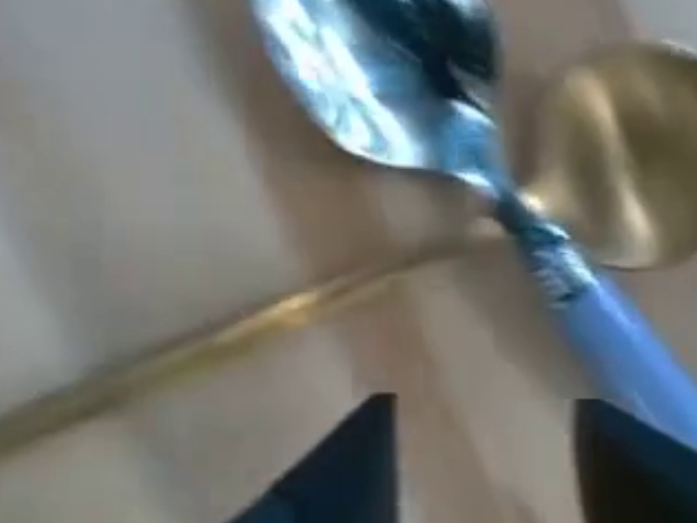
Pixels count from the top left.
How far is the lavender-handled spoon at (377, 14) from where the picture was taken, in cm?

12.8

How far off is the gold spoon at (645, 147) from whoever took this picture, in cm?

13.1

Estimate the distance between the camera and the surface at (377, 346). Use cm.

14.0

